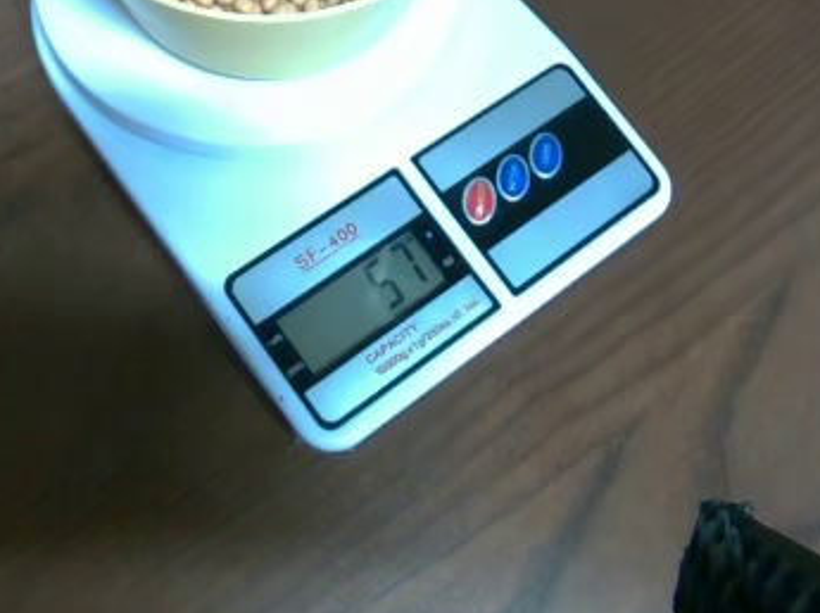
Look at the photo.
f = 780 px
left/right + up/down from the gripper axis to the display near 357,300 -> Move 1.0cm to the right and 3.5cm down.
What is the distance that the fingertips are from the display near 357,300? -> The fingertips are 14.4cm from the display near 357,300.
